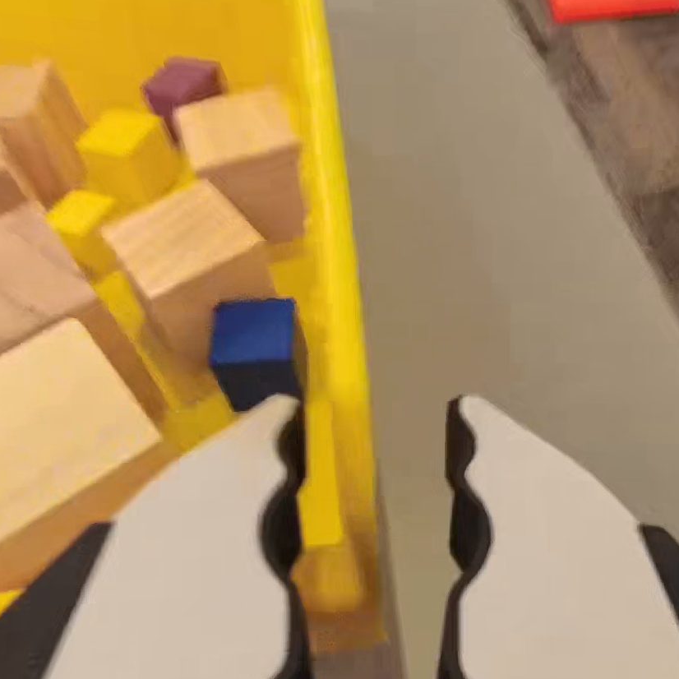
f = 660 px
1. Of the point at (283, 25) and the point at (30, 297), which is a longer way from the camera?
the point at (283, 25)
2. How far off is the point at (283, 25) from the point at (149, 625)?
295mm
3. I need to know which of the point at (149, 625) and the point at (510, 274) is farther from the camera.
the point at (510, 274)
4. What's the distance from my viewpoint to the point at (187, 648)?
71mm
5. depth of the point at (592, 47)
1605mm
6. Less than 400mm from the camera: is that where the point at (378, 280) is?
yep
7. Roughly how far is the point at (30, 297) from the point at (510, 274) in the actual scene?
156mm
